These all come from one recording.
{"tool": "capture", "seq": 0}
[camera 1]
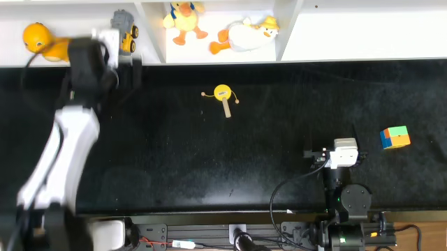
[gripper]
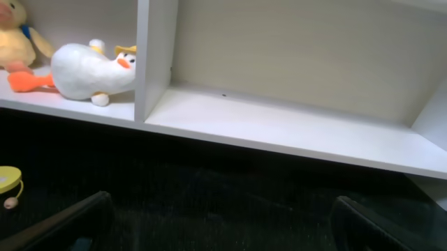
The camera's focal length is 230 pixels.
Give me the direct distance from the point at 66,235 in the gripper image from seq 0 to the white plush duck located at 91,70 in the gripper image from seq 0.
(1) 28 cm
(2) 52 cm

1

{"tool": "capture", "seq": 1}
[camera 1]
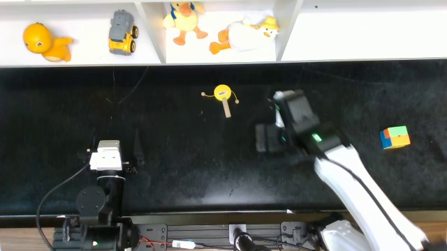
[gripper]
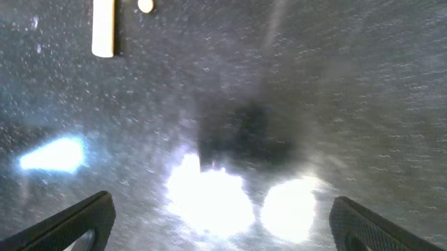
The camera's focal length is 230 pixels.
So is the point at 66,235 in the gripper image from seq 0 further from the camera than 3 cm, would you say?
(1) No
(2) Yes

2

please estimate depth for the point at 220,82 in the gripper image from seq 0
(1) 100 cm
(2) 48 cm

2

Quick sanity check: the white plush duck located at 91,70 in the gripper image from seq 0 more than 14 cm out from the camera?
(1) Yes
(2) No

1

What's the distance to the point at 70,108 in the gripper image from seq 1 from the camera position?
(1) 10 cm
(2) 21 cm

2

